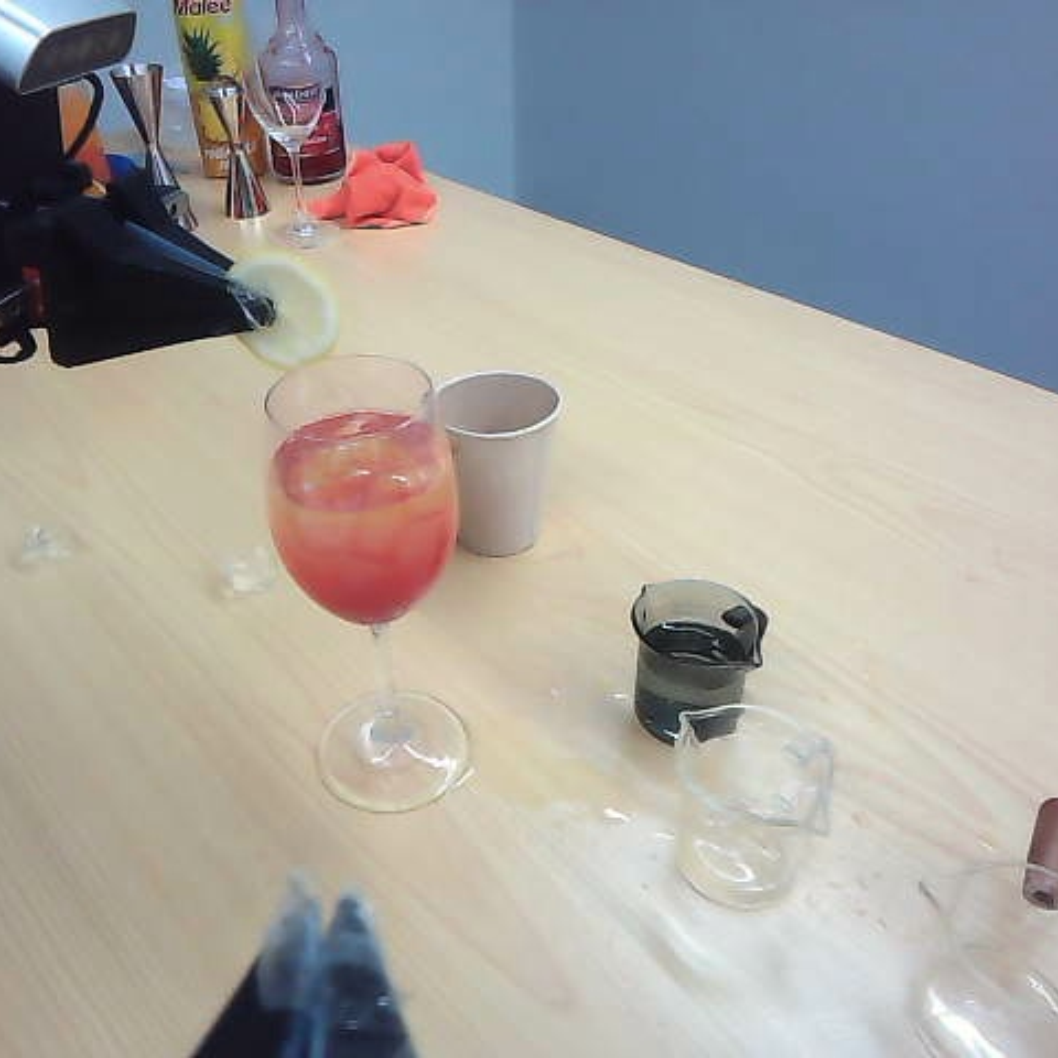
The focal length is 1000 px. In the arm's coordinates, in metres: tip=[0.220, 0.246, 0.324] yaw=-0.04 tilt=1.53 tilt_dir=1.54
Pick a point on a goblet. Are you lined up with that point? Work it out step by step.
Goblet: at (362, 519)
Where the gripper would land if it went straight down: below the image
Error right in the image ≈ -0.024 m
Error up in the image ≈ 0.247 m
Image right, in the arm's axes = (cos(yaw), sin(yaw)) = (cos(-0.04), sin(-0.04)) = (0.999, -0.040)
Image up, in the arm's axes = (-sin(yaw), cos(yaw)) = (0.040, 0.999)
Move = error right * image right + error up * image up = -0.024 * (0.999, -0.040) + 0.247 * (0.040, 0.999) = (-0.014, 0.248) m
Target = tip + move = (0.220, 0.246) + (-0.014, 0.248) = (0.206, 0.494) m
Length of the move = sqrt((-0.014)^2 + 0.248^2) = 0.248 m
Lined up (within 0.02 m)? 0.248 >= 0.02, so no
